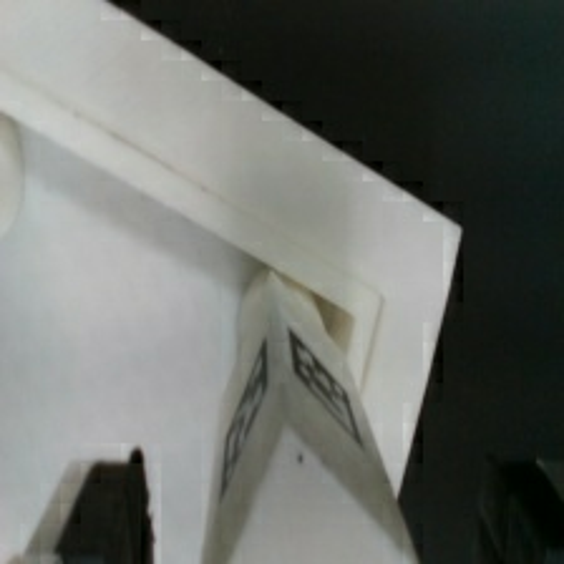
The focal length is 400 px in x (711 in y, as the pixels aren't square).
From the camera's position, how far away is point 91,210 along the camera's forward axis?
5.85 inches

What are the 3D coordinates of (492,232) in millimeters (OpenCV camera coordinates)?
(85, -10, 165)

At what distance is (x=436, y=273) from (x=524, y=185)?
0.06m

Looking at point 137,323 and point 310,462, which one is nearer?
point 310,462

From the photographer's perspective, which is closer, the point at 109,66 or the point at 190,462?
the point at 109,66

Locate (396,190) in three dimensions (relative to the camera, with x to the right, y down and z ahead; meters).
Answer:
(0.037, -0.016, 0.132)

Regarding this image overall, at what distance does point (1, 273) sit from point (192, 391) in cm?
7.5

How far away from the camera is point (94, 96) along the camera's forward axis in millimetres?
121

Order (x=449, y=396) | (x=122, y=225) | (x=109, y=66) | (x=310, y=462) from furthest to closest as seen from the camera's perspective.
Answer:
(x=449, y=396), (x=122, y=225), (x=109, y=66), (x=310, y=462)

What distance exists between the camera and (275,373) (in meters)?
0.08

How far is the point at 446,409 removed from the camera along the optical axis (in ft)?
0.57

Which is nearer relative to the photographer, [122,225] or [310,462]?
[310,462]

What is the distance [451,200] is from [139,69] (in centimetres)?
12.0

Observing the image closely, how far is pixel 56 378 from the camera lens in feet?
0.51

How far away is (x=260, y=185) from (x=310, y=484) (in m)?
0.07

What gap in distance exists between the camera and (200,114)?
0.12 meters

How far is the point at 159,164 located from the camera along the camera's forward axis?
12.4 cm

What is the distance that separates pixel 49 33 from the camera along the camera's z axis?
11.7 cm

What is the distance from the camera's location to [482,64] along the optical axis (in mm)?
156

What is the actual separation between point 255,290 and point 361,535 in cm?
8.1

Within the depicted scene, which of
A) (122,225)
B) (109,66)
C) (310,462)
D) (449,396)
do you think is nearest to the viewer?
(310,462)

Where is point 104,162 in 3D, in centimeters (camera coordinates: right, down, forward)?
(-5.6, -2.0, 12.3)

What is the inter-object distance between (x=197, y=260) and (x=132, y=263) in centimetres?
2.5
